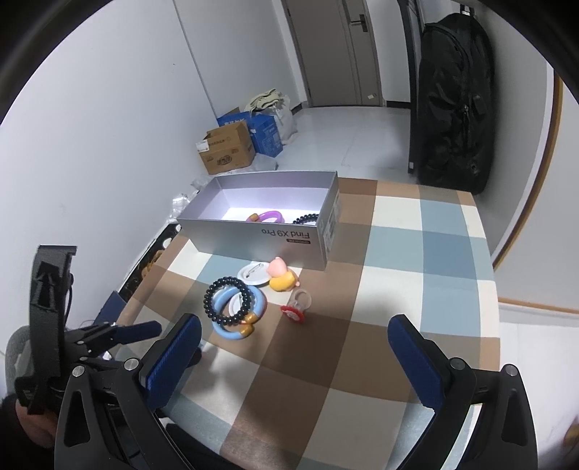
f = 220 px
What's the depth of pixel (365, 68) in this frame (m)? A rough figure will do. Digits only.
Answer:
1.61
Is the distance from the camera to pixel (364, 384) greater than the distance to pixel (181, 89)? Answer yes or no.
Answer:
no
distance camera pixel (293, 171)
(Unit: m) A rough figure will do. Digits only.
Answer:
0.26
